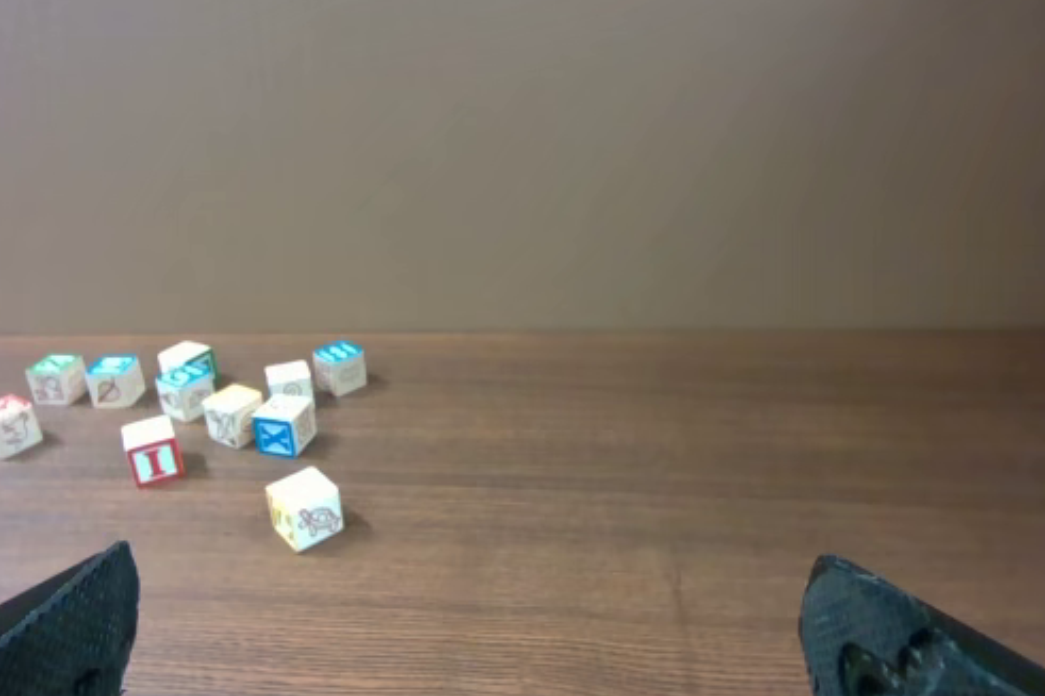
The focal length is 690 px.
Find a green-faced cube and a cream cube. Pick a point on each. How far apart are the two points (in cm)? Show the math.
Green-faced cube: at (58, 386), depth ≈ 53.3 cm
Cream cube: at (233, 403), depth ≈ 47.2 cm
Difference in the image plane ≈ 15.8 cm
Depth difference = 53.3 − 47.2 = 6.1 cm
Distance = √(difference in the image plane² + depth difference²) = √(15.8² + 6.1²) = 16.9 cm
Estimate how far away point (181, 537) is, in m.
0.39
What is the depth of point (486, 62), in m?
0.55
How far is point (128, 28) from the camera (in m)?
0.55
